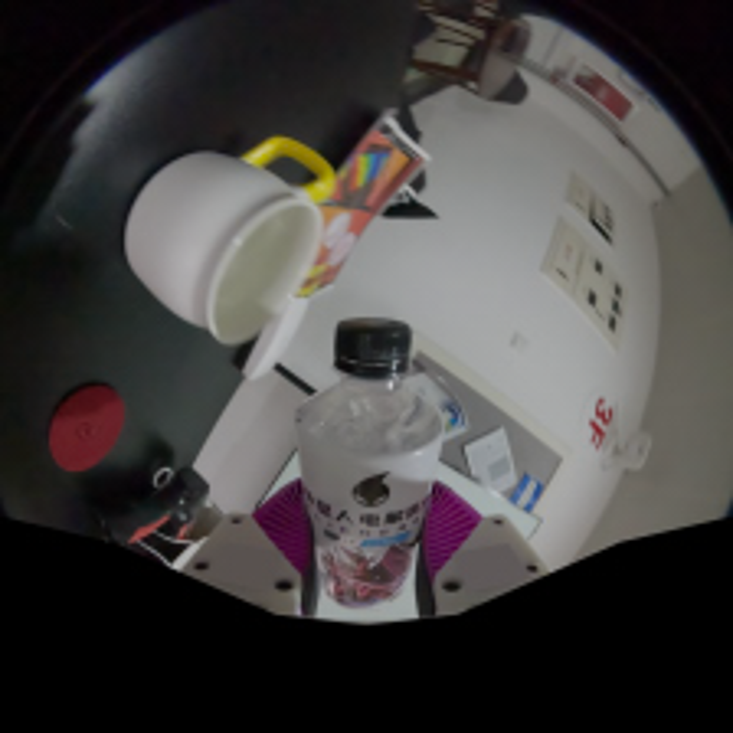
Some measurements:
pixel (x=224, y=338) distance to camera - 12.4 cm
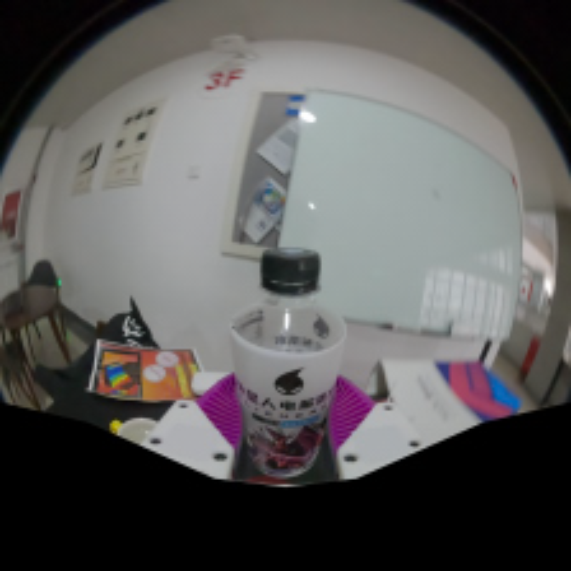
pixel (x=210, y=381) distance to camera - 41.6 cm
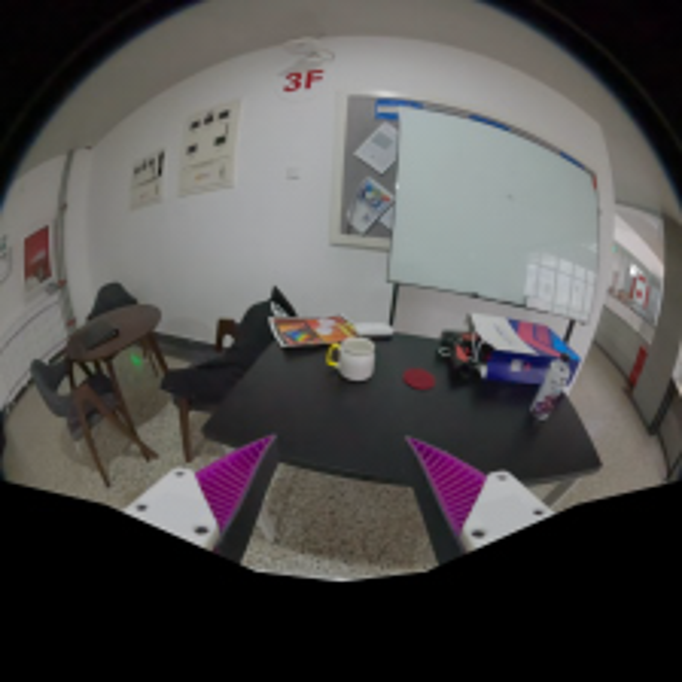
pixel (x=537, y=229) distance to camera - 91.9 cm
